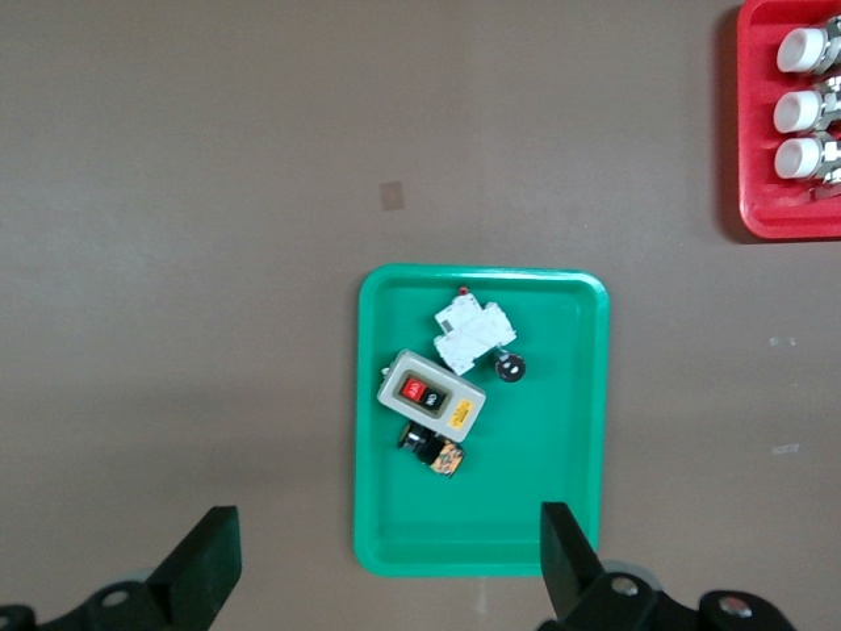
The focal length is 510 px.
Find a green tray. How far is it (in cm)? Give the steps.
Location: (532, 446)
Edge pixels: (477, 574), (485, 268)
Apparent size = sqrt((485 - 477)**2 + (574 - 268)**2) = 306 px
Physical size ~ 32.7 cm
Distance from the camera = focal length * physical size / apparent size = 510 * 32.7 / 306 = 54.5 cm
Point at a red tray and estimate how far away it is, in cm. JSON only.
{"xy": [778, 207], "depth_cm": 56.4}
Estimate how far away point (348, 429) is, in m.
0.55
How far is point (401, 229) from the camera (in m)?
0.54
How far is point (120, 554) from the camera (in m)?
0.55
